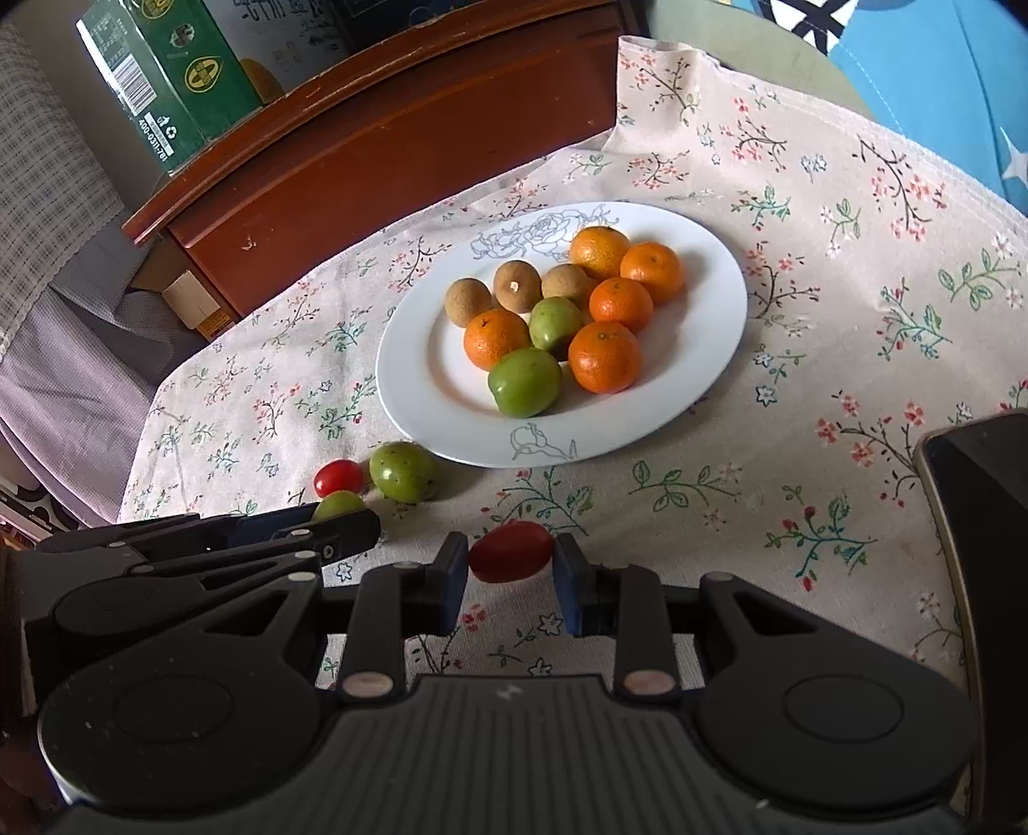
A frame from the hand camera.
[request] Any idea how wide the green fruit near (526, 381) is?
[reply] The real-world width of the green fruit near (526, 381) is close to 0.03 m.
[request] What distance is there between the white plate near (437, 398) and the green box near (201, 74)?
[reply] The 3D distance between the white plate near (437, 398) and the green box near (201, 74) comes to 0.32 m.
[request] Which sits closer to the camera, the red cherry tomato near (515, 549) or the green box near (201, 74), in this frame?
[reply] Of the red cherry tomato near (515, 549) and the green box near (201, 74), the one in front from the camera's view is the red cherry tomato.
